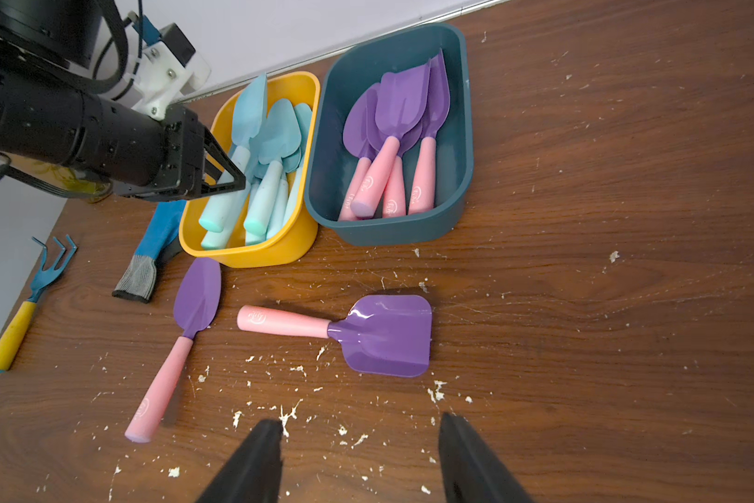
[request] How big a vertical shift, in the gripper's own frame, aims the gripper at the yellow box at (296, 86), in cm?
[reply] The up/down offset of the yellow box at (296, 86) from the tool axis, in the gripper frame, is 9.5 cm up.
[request] Which way is the yellow box at (296, 86), left or right of the gripper jaws?
[reply] For alignment with the yellow box at (296, 86), the direction of travel is left.
[request] Where along the depth axis is the yellow box at (296, 86), counting from the camera, in cm?
[reply] The distance from the camera to the yellow box at (296, 86) is 42.5 cm.
